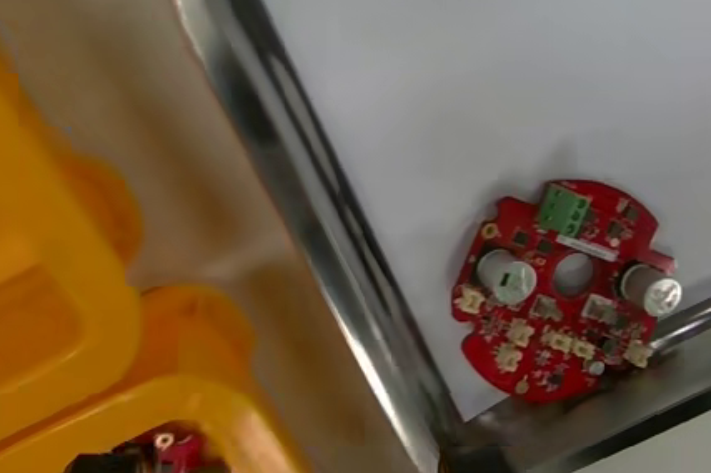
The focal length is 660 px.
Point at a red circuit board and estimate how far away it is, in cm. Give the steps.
Pixel: (551, 343)
Opposite edges: (529, 399), (591, 181)
Span in pixels = √((591 - 529)² + (399 - 181)²) = 227 px
Physical span ≈ 9.1 cm
Depth = focal length × physical span / span in pixels = 660 × 9.1 / 227 = 26.5 cm
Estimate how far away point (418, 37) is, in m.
0.222
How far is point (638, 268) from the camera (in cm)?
25.3
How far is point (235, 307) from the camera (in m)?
0.247
